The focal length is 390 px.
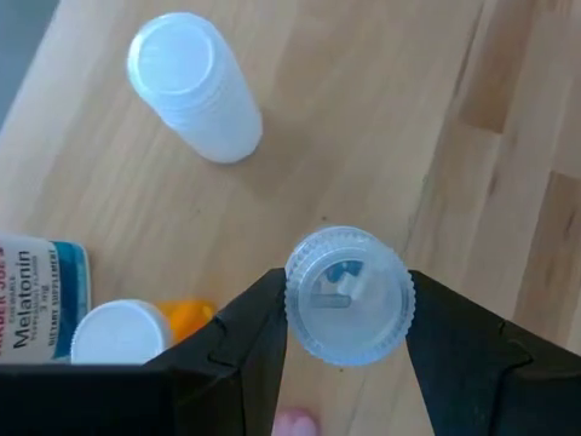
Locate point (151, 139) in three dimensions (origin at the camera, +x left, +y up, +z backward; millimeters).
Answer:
(64, 36, -185)

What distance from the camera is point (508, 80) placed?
0.32 meters

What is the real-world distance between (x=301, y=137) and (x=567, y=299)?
0.26m

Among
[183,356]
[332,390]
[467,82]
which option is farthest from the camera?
[467,82]

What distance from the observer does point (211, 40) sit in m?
0.12

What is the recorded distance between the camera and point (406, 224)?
16.7cm

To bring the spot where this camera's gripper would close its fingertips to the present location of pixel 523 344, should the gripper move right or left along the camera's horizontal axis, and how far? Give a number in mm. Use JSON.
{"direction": "right", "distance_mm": 23}

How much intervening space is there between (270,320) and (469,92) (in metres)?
0.32

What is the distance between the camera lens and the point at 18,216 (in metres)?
0.19

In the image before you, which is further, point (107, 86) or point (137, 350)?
point (107, 86)

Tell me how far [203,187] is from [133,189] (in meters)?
0.03

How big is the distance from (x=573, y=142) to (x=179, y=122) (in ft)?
1.05

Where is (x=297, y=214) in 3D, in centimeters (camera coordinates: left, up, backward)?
(-0.3, 0.1, -17.2)

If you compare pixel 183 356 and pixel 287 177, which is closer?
pixel 183 356

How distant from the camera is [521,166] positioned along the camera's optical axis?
0.31 meters

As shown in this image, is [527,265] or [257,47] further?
[527,265]

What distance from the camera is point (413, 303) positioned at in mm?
92

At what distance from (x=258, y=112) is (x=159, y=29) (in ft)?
0.19

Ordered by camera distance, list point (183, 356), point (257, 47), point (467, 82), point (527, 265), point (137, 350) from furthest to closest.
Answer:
point (467, 82) → point (527, 265) → point (257, 47) → point (137, 350) → point (183, 356)

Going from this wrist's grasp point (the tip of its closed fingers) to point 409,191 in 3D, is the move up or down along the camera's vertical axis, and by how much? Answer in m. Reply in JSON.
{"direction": "up", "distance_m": 0.031}

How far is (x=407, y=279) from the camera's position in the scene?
0.309ft

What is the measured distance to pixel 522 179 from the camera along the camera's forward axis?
12.07 inches

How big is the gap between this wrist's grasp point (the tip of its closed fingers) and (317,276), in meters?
0.02

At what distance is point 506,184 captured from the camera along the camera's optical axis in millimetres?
308

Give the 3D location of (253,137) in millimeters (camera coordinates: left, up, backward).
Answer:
(16, 35, -170)

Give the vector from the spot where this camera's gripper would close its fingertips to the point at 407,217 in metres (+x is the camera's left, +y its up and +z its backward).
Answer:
(-0.033, 0.020, -0.059)

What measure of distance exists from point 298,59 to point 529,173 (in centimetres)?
23.1
